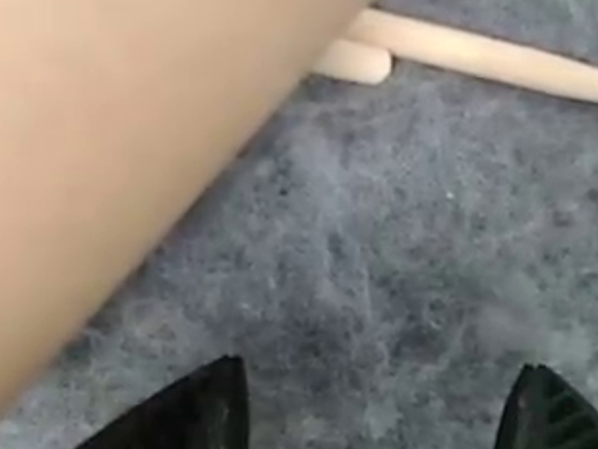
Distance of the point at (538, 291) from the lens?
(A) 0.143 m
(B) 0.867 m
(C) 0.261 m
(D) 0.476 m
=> A
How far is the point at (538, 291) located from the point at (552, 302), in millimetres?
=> 3 mm
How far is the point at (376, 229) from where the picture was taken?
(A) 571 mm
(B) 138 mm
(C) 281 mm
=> B
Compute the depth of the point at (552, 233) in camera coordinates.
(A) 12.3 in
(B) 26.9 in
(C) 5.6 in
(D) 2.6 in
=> C
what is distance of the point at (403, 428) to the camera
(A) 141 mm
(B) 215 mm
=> A
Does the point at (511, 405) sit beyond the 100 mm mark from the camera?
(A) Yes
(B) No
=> A
